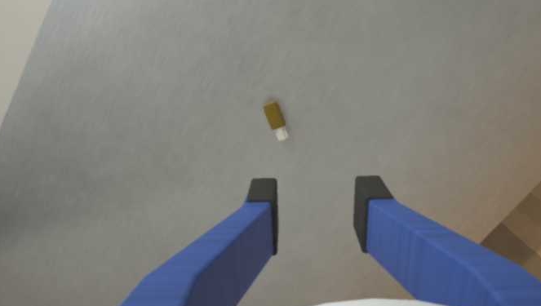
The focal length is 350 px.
depth from camera for the plug at (276,119)
Use inches. Digits only.
15.0

depth from camera for the spot at (0,143)
Use inches. Digits only.
16.4

depth from camera for the spot at (281,297)
Use inches. Digits only.
19.1

depth from camera for the spot at (492,190)
Use inches. Digits only.
16.5

depth from camera for the spot at (419,105)
Use inches. Digits only.
15.1

